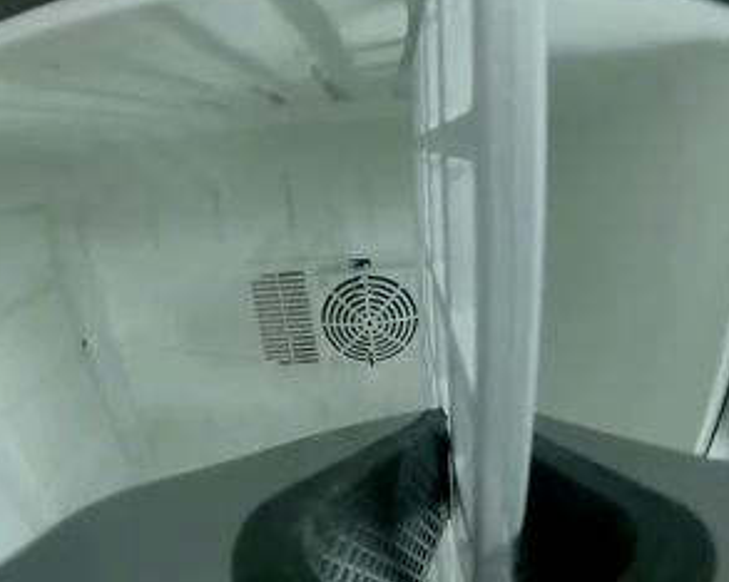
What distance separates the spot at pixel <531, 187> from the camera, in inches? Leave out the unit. 2.1
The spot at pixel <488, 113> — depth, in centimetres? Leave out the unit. 5.3
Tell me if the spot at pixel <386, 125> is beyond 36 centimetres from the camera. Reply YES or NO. NO
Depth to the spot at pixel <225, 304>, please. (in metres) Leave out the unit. 0.325
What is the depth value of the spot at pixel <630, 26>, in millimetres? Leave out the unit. 81
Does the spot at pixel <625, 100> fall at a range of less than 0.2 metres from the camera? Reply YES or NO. YES
